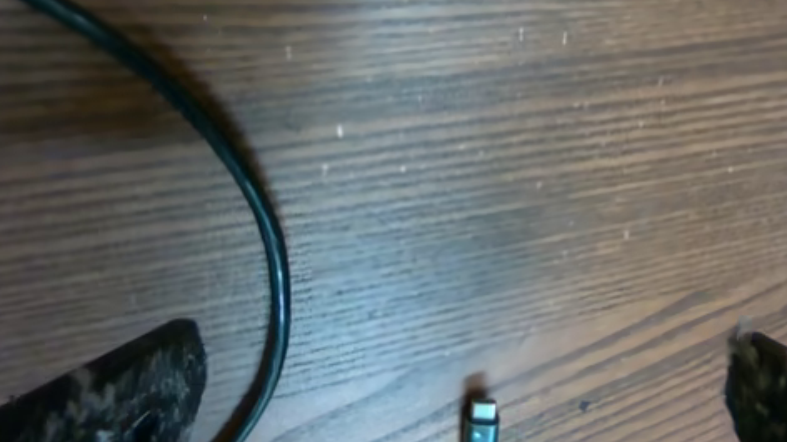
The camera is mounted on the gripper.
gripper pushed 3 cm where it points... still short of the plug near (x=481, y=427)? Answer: Yes
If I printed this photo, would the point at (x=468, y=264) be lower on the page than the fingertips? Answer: No
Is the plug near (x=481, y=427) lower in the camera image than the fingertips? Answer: Yes
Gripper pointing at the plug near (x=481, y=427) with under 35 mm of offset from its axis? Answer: No
